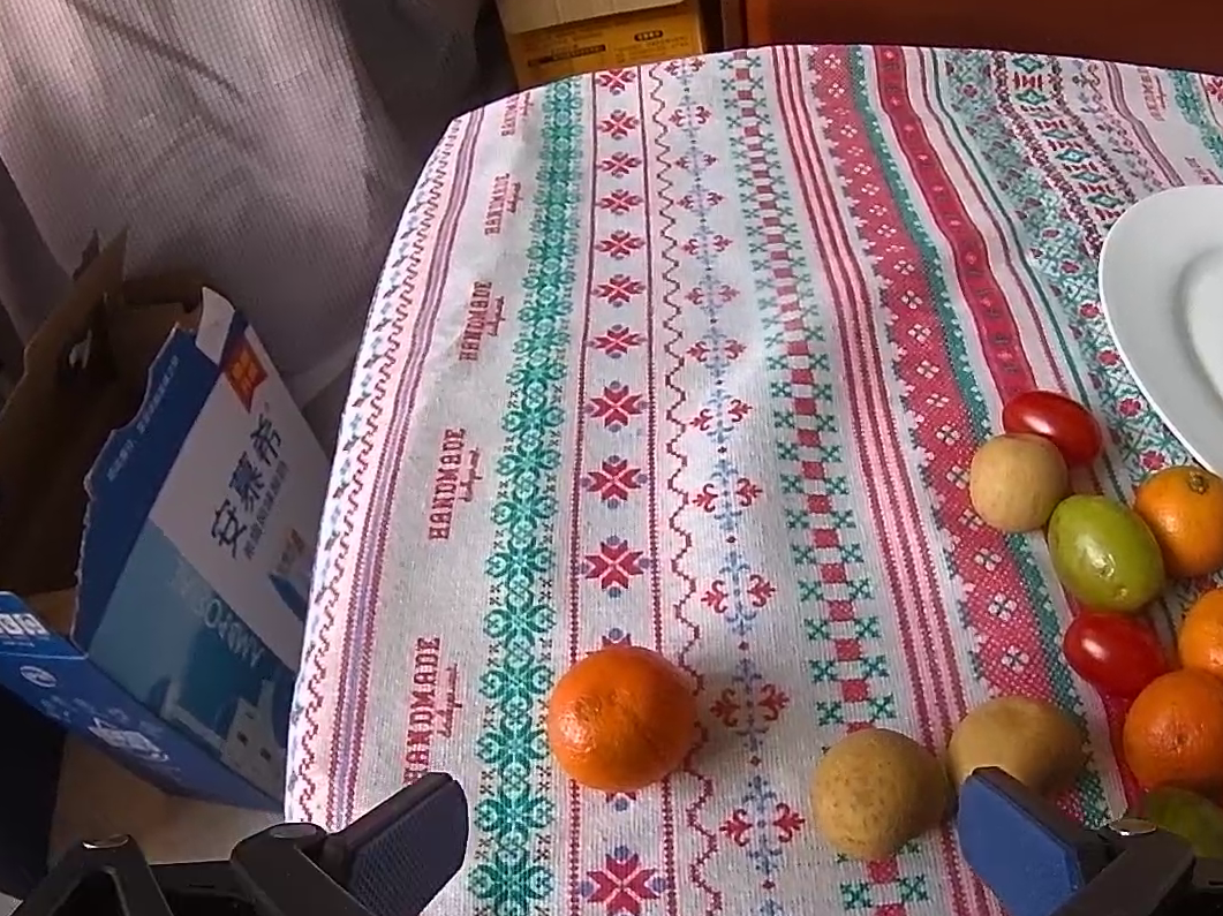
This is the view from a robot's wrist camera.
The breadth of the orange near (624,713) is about 3.2 cm.
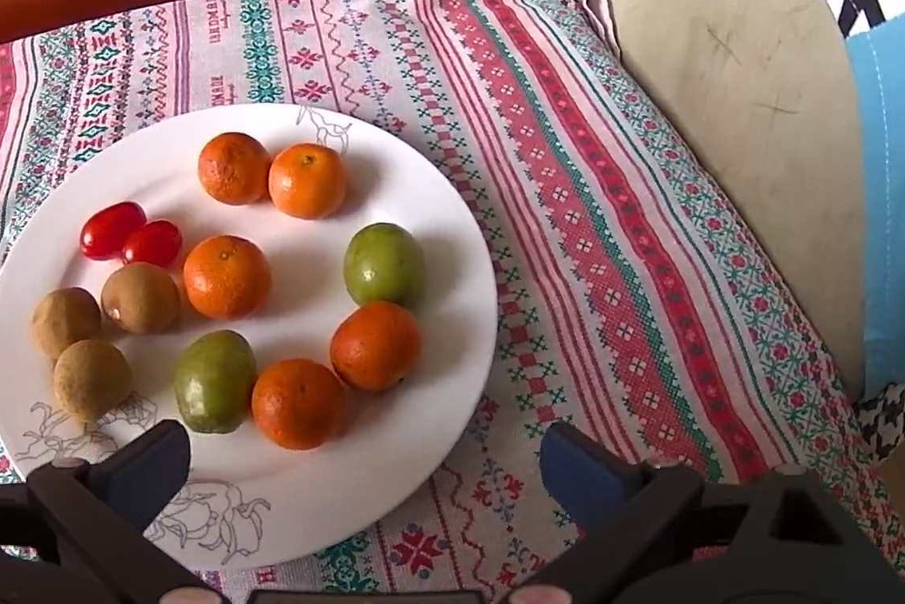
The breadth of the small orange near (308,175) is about 3.1 cm.
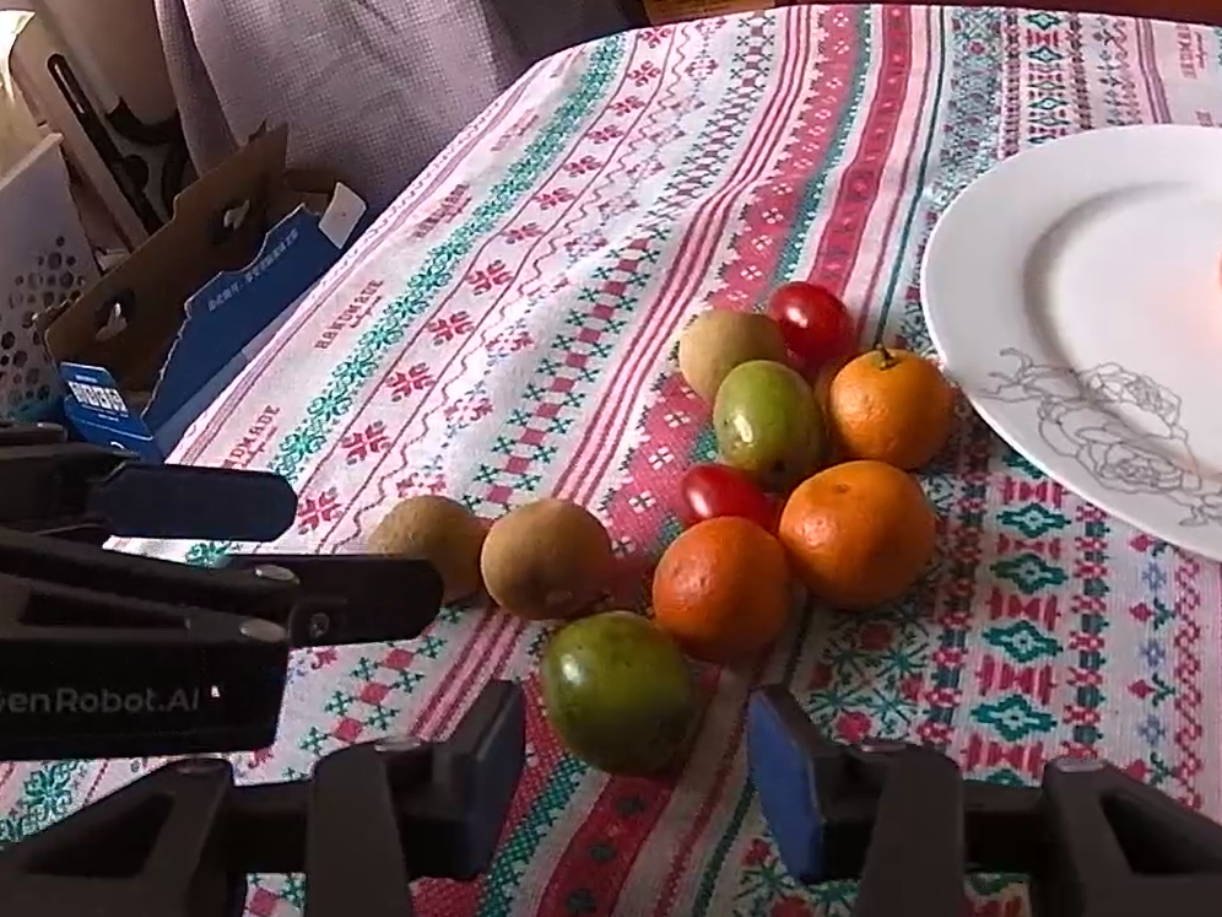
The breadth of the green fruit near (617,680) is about 2.8 cm.
